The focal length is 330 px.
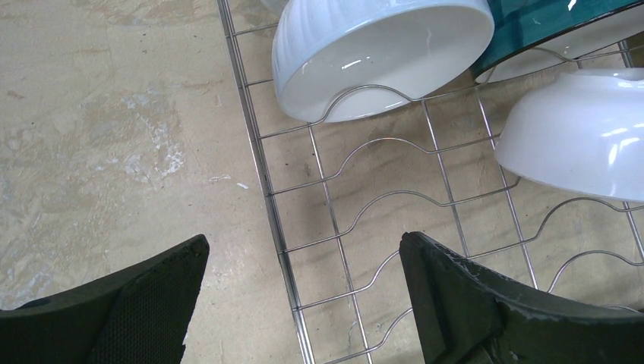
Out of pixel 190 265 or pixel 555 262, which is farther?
pixel 555 262

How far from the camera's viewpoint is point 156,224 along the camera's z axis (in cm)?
25.4

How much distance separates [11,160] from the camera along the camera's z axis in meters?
0.25

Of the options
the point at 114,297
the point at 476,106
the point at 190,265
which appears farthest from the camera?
the point at 476,106

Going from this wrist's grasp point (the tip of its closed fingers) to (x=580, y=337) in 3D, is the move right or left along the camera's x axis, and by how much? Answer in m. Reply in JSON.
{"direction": "right", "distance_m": 0.048}

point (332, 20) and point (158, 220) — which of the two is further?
point (158, 220)

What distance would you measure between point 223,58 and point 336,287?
0.21 metres

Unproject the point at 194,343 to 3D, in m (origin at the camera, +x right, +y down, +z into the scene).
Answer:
(-0.101, 0.121, 0.247)

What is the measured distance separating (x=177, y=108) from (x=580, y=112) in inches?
10.68

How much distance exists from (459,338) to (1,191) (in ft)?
1.08

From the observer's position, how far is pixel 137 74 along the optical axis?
26.4cm

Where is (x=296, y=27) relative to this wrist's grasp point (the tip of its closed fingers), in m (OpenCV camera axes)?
(-0.007, -0.100, 0.007)

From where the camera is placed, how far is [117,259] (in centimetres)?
24.9

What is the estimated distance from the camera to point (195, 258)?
0.13 m

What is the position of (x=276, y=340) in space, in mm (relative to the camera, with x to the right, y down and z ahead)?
(-39, 120, 251)

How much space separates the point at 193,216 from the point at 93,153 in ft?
0.31

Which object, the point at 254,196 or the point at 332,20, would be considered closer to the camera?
the point at 332,20

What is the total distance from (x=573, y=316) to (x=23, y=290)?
334 mm

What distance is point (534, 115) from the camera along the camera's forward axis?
18.1 cm

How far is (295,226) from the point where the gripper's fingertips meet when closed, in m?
0.11

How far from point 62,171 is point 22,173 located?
30 millimetres

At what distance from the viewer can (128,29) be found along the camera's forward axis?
267 mm

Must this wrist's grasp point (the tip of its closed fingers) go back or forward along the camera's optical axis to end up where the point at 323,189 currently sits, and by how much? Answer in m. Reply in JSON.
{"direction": "forward", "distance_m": 0.117}

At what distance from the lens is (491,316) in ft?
0.26

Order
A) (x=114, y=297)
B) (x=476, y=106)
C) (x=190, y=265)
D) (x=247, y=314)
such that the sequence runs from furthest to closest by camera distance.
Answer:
(x=476, y=106), (x=247, y=314), (x=190, y=265), (x=114, y=297)

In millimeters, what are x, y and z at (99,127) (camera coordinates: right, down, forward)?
(-182, -46, 258)

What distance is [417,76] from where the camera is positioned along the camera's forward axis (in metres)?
0.22
